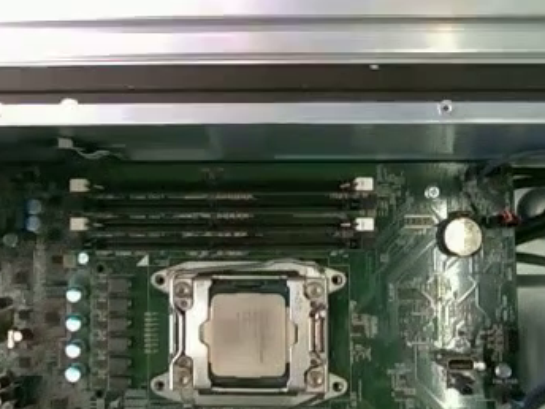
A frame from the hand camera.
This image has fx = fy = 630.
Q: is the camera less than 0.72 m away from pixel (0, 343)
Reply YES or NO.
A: YES
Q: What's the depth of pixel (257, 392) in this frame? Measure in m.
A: 0.325
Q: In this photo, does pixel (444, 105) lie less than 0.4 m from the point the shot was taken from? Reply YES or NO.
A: YES
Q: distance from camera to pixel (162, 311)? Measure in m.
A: 0.331
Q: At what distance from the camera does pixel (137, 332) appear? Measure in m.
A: 0.330
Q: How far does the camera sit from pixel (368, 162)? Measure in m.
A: 0.343
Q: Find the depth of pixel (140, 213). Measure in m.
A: 0.333
